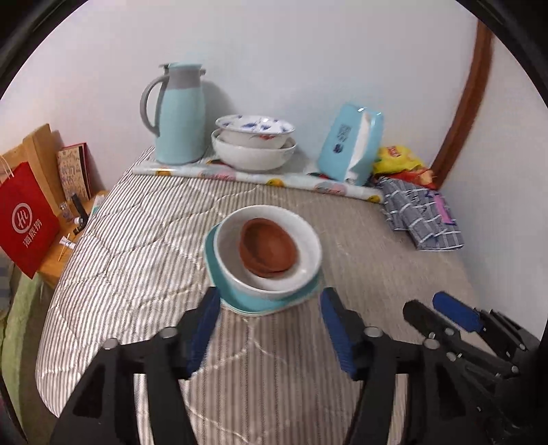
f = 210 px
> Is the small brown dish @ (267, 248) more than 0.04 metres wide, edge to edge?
yes
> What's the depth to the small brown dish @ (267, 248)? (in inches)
10.1 inches
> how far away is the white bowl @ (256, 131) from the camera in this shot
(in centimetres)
36.9 centimetres
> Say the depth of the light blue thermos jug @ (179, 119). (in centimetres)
37.0 centimetres
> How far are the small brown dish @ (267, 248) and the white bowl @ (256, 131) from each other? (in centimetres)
24.4 centimetres
